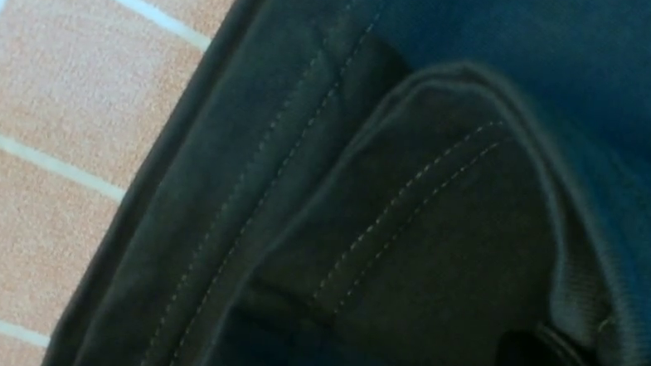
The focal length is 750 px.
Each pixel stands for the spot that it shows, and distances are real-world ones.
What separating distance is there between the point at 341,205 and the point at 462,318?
0.035m

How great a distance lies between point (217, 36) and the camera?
0.510ft

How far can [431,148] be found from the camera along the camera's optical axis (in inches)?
6.18

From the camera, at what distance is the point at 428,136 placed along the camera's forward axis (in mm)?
156

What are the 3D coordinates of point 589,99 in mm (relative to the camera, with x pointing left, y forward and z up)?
(-59, 173, 19)

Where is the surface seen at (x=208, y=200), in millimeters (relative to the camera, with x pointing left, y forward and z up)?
(24, 154, -4)

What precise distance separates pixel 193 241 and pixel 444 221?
0.172 feet

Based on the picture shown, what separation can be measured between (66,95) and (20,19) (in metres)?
0.018

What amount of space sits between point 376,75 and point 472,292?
5.0 cm

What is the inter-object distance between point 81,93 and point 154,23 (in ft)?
0.071

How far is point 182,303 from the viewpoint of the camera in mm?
156

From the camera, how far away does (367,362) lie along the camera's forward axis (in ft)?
0.519

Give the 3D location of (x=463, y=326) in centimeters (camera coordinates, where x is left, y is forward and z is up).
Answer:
(-2.9, 15.9, -3.0)

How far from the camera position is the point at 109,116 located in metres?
0.162

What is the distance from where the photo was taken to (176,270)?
15.5 centimetres

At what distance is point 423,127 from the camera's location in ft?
0.510

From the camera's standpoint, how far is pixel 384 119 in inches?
6.14
